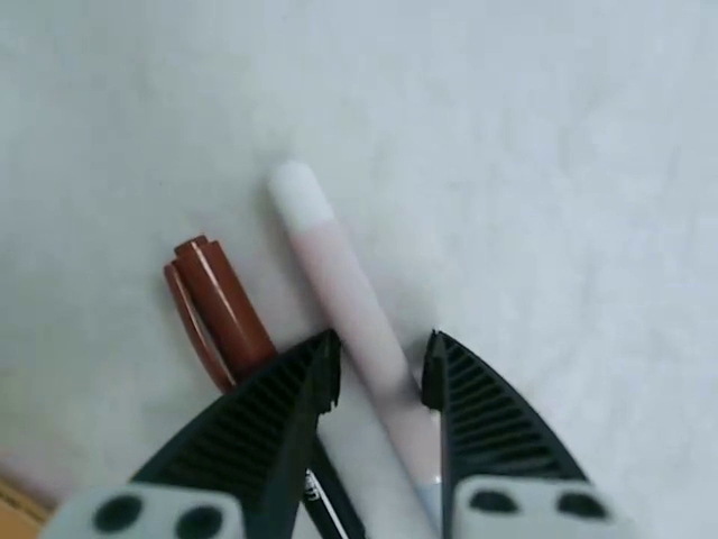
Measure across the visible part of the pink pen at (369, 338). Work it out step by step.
Physical span ≈ 1.4 cm
Opposite edges: (345, 350), (392, 327)
Span in the image = √((392 − 345)² + (350 − 327)²) = 52 px
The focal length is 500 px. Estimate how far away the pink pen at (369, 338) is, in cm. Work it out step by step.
Distance = focal length × physical span ÷ span in the image = 500 × 1.4 ÷ 52 = 13.5 cm
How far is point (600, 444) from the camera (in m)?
0.143
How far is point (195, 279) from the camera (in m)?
0.126
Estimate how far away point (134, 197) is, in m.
0.127
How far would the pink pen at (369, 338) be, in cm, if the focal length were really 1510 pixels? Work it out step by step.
Distance = focal length × physical span ÷ span in the image = 1510 × 1.4 ÷ 52 = 40.7 cm
